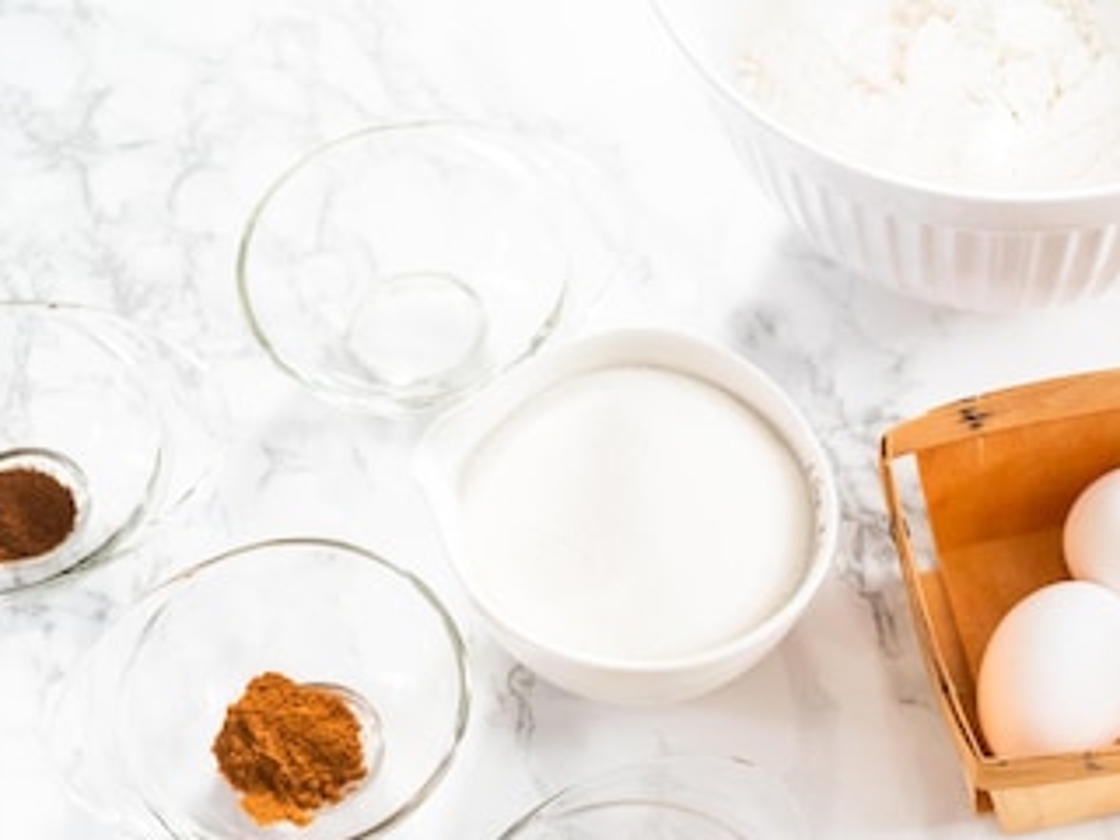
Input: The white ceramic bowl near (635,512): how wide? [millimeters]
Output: 114
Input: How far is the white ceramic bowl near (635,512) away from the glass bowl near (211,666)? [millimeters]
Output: 126
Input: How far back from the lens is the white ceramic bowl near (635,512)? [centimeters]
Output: 90.1
